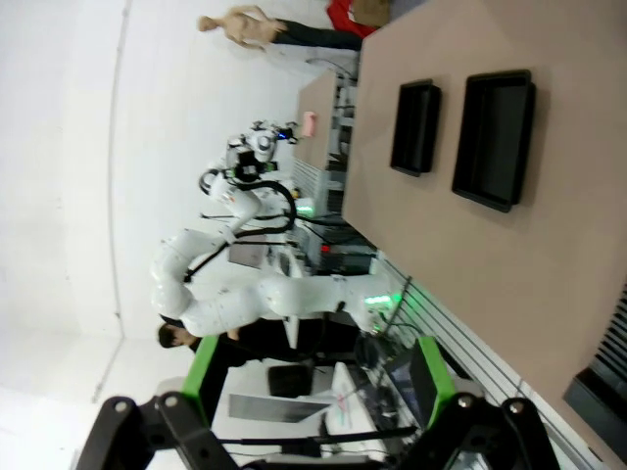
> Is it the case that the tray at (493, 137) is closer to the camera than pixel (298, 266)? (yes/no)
Yes.
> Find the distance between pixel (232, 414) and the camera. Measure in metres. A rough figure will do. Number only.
1.3
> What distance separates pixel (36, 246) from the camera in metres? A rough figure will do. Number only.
3.1
